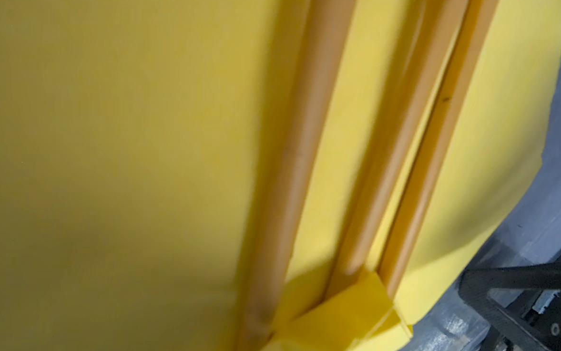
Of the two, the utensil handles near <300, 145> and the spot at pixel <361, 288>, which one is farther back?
the spot at pixel <361, 288>
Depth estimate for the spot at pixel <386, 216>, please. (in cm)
about 9.2 centimeters
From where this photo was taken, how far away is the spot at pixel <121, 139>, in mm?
about 47 millimeters
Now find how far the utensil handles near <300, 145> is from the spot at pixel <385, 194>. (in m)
about 0.033 meters
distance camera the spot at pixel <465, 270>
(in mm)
about 171 millimeters
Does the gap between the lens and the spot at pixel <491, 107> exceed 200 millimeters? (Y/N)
N
